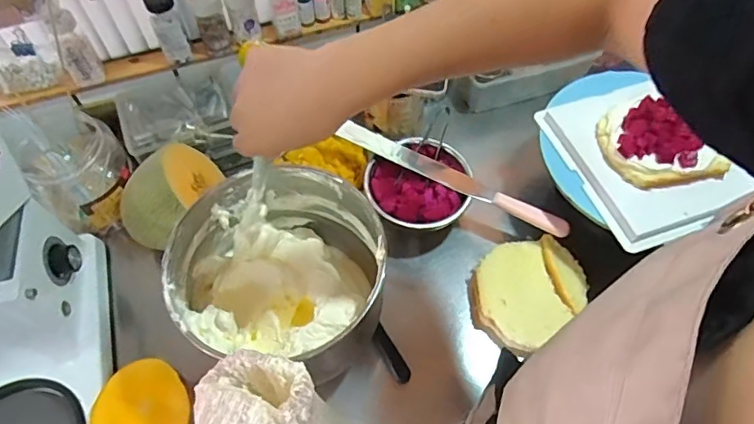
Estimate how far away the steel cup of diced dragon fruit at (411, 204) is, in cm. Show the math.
Edge pixels: (417, 137), (417, 256)
Actual size ~ 17.8 cm
Apparent size = 256 - 137 = 119 px
Focal length ~ 520 px
Distance = focal length * actual size / apparent size = 520 * 17.8 / 119 = 77.8 cm
